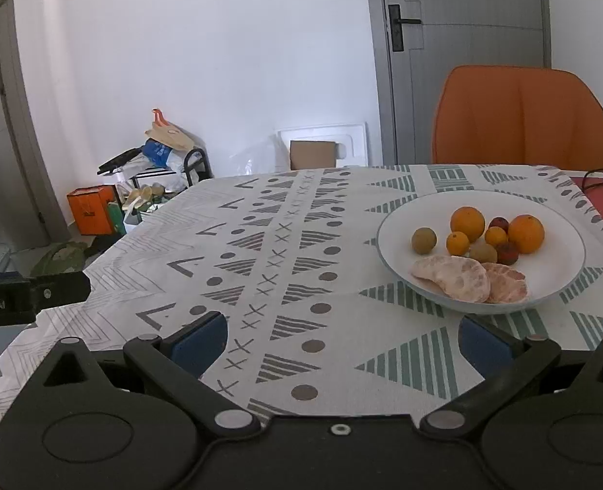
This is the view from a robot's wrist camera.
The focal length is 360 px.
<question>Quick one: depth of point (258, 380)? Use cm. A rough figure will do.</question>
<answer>Somewhere near 27cm.</answer>
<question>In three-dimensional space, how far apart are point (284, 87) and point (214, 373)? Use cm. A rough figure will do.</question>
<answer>Somewhere around 172cm.</answer>
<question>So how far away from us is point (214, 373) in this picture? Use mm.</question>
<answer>277mm from the camera.</answer>
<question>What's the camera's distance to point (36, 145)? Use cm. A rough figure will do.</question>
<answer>It's 210cm away.</answer>
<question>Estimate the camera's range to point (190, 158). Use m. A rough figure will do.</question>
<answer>1.91m, roughly.</answer>
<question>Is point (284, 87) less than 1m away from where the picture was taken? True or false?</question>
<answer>False.</answer>
